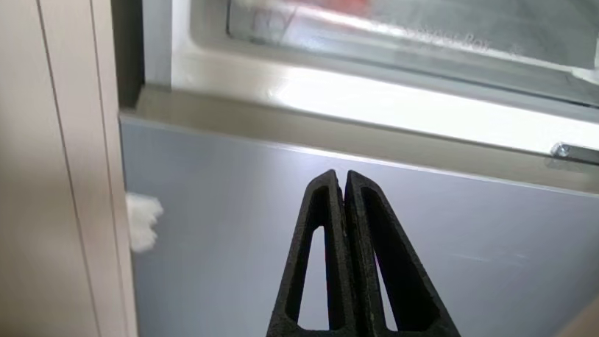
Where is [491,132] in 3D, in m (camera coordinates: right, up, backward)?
(0.213, 0.039, -0.532)

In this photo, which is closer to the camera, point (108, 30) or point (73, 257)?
point (108, 30)

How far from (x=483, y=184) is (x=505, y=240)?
9.7cm

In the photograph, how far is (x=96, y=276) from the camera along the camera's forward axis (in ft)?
2.375

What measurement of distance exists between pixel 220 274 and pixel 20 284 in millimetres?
379

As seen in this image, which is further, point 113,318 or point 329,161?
point 113,318

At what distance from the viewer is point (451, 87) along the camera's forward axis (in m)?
0.523

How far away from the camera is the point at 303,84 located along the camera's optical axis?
0.504 m

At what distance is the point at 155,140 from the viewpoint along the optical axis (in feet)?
1.528

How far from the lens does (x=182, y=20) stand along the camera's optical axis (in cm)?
46.6

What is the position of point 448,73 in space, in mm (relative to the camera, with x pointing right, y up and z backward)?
(166, 105, -539)

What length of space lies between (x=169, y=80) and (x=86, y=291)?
0.434m

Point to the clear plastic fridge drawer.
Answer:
[418,16]

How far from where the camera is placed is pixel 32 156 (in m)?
0.583

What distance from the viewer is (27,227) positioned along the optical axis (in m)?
0.658

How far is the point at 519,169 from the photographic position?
1.671 ft

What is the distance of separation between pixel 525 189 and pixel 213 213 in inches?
13.03
